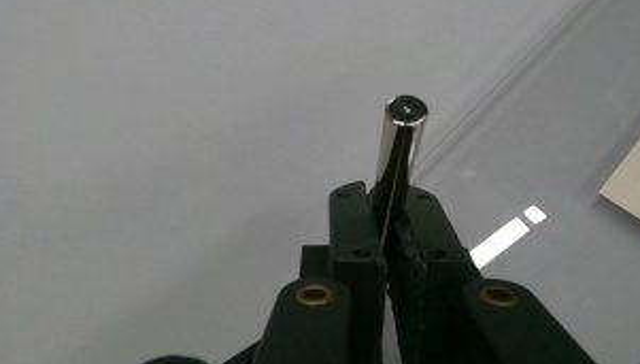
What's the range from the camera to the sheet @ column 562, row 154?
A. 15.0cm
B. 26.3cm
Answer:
A
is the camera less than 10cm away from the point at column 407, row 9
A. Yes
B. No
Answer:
B
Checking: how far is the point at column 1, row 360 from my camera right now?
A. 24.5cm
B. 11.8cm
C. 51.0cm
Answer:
B
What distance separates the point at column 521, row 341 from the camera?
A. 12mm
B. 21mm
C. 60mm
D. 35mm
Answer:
C
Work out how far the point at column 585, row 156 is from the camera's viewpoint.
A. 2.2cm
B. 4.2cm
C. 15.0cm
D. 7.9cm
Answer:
C
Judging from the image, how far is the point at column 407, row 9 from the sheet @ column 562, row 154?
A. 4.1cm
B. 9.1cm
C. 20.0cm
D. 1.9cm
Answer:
B
